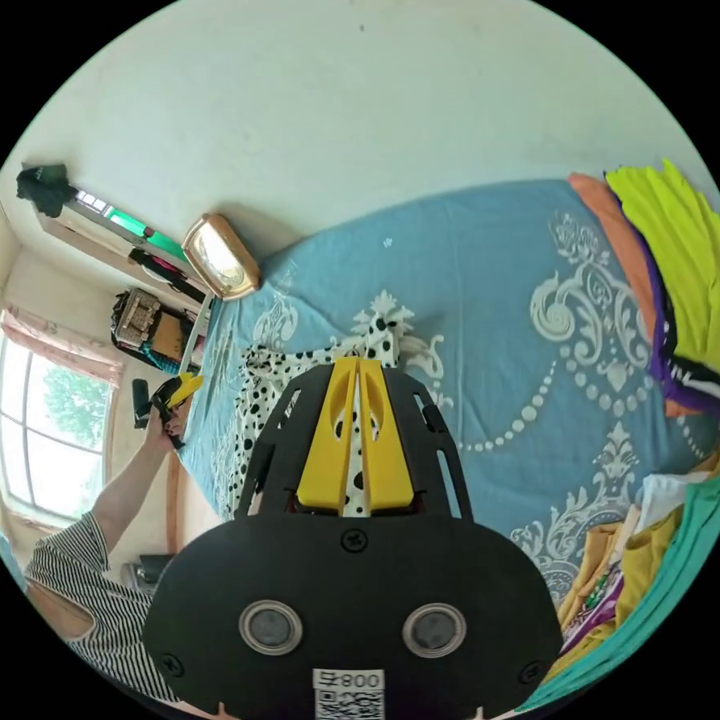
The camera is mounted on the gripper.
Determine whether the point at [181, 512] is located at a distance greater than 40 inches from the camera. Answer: yes
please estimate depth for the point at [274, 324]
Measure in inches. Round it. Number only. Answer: 27
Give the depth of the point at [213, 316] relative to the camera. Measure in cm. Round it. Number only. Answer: 103
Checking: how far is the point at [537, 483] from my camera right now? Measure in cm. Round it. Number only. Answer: 21
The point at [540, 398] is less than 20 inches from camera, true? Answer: yes
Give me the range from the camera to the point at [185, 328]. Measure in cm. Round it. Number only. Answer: 198
